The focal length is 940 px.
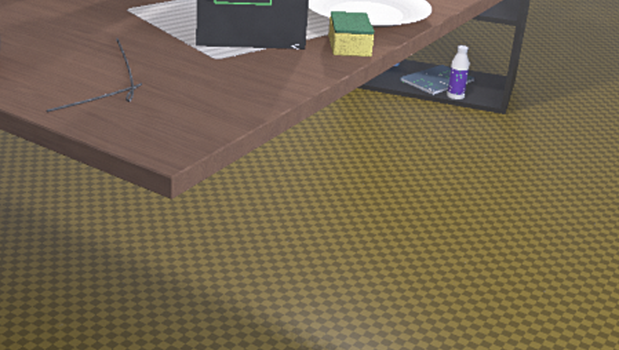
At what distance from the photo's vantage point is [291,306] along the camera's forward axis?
6.674 feet

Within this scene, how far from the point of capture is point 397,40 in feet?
4.82

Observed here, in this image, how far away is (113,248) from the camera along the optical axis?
7.143 feet

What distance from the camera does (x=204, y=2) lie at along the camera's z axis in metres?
1.36

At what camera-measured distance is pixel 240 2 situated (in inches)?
53.58

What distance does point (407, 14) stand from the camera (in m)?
1.56

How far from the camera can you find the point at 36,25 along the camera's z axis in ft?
4.66

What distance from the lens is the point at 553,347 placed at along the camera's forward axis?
1.98 m

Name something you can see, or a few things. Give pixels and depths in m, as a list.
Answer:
- plate (371, 0): 1.622 m
- sponge (350, 33): 1.378 m
